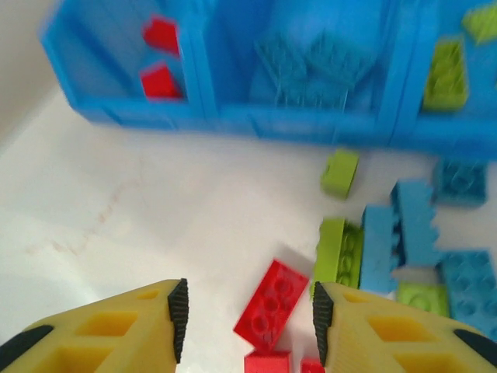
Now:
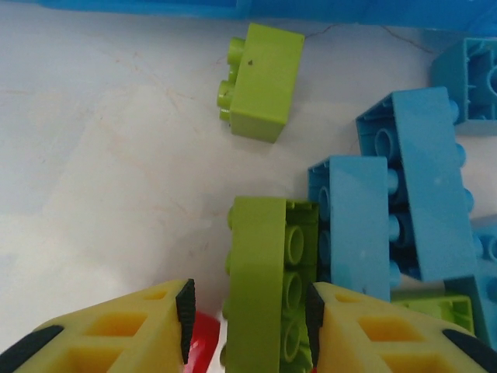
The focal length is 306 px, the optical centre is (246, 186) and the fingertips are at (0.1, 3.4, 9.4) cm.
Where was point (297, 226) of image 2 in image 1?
[349, 234]
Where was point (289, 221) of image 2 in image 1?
[345, 232]
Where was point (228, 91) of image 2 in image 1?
[324, 176]
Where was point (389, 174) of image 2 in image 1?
[394, 215]
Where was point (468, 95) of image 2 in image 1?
[442, 185]
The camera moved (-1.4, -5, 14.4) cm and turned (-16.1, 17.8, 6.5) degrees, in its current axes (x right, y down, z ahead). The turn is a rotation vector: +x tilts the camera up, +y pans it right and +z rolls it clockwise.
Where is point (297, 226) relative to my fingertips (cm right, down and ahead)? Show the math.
In image 1: (349, 234)
Lens distortion: small
With the camera's turn undone = (349, 234) rotated by (16.1, -17.8, -6.5) degrees = (250, 141)
Parallax in y = 141 − 226 = -85 px
Pixels from centre = 141 − 186 = -45 px
Depth = (focal length × move down − pixels from centre × move ahead) / parallax = (306 × (-5) − (-45) × 14.4) / (-85) = (-1530 − (-648)) / (-85) = -882 / (-85) = 10.4 cm
Right of the camera = (x − centre x) × depth / focal length = (297 − 246) × 10.4 / 306 = 1.7 cm
Down from the camera = (y − centre y) × depth / focal length = (226 − 186) × 10.4 / 306 = 1.4 cm
Offset = (right, down, depth) − fingertips = (1.7, 1.4, 10.4) − (0.1, 3.4, 9.4) = (1.6, -2.0, 1.0) cm
Would closing now pinch that exact spot? no
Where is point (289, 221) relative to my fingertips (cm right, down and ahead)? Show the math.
In image 1: (345, 232)
Lens distortion: small
With the camera's turn undone = (345, 232) rotated by (16.1, -17.8, -6.5) degrees = (246, 139)
Parallax in y = 139 − 221 = -82 px
Pixels from centre = 139 − 186 = -47 px
Depth = (focal length × move down − pixels from centre × move ahead) / parallax = (306 × (-5) − (-47) × 14.4) / (-82) = (-1530 − (-676.8)) / (-82) = -853.2 / (-82) = 10.4 cm
Right of the camera = (x − centre x) × depth / focal length = (289 − 246) × 10.4 / 306 = 1.5 cm
Down from the camera = (y − centre y) × depth / focal length = (221 − 186) × 10.4 / 306 = 1.2 cm
Offset = (right, down, depth) − fingertips = (1.5, 1.2, 10.4) − (0.1, 3.4, 9.4) = (1.4, -2.2, 1.0) cm
Would closing now pinch that exact spot? no
